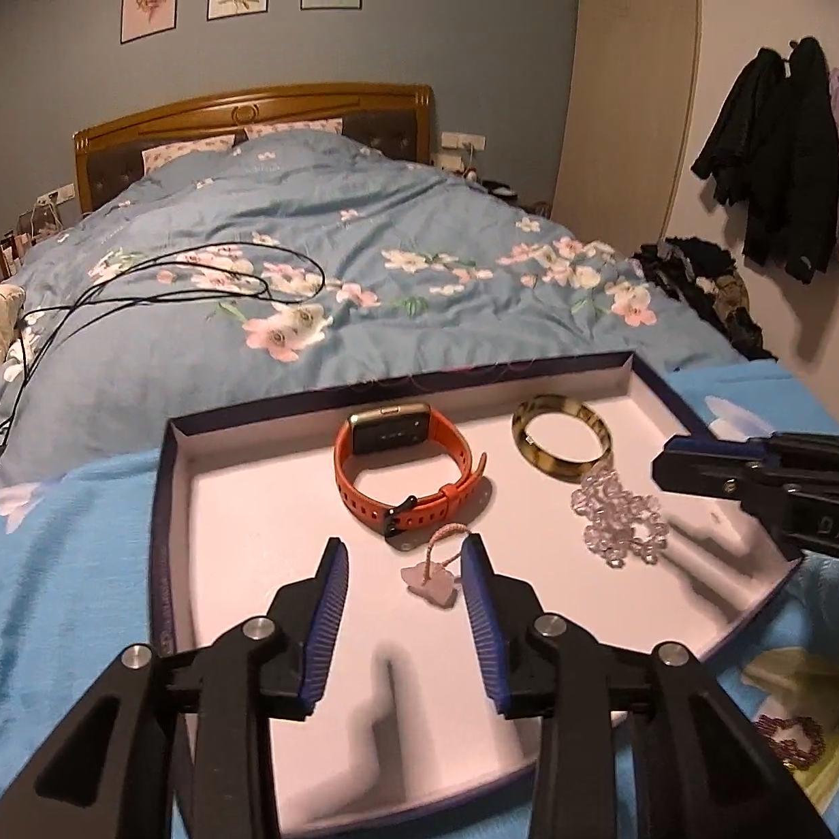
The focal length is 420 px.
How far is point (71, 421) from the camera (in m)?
0.300
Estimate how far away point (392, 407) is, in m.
0.207
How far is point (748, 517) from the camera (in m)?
0.184
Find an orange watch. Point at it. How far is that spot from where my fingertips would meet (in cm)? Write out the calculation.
Where the fingertips would meet: pixel (402, 550), depth ≈ 13.1 cm
Orange watch: pixel (406, 425), depth ≈ 21.0 cm
Ahead = object depth - fingertip depth = 21.0 - 13.1 = 7.9 cm
Right of the fingertips ≈ 0.2 cm
Down from the fingertips ≈ -4.2 cm
Straight-line distance = √(ahead² + right² + down²) = √(7.9² + 0.2² + (-4.2)²) = 8.9 cm
